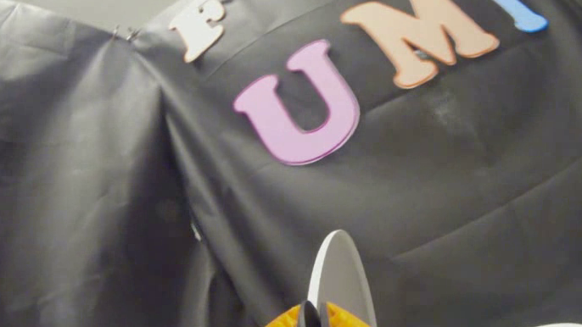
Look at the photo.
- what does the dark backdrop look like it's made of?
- it looks like a thin, slightly shiny plastic or fabric sheet.
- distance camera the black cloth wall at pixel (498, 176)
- Approx. 42.7 cm
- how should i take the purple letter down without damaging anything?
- peel it off slowly from one edge so it doesn't bend or tear the sheet behind it.
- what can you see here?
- a black hanging sheet, some colorful cutout letters, and a white and yellow thing at the bottom that may be part of the gripper.
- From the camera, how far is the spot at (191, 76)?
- Approx. 82.7 cm
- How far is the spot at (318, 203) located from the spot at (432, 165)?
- Approx. 25.5 cm
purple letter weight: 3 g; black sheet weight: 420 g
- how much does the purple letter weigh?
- 3 g
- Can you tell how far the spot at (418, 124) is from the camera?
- Approx. 51.5 cm
